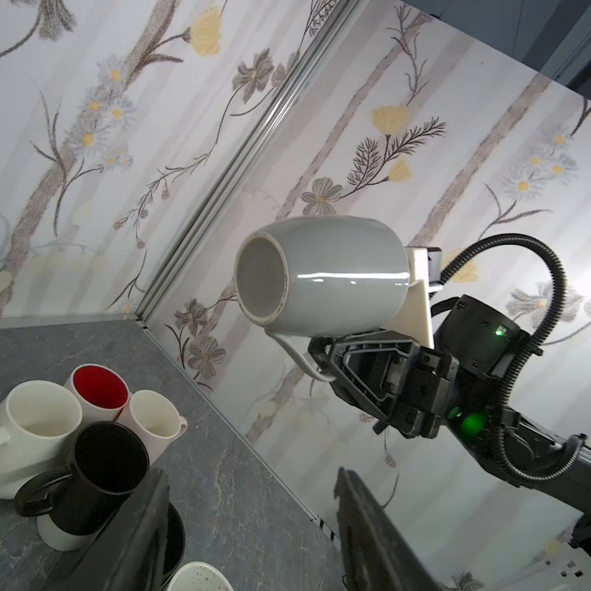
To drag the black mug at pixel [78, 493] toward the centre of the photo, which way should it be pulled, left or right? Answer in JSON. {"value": "right"}
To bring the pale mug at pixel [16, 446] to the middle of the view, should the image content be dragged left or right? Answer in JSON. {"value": "right"}
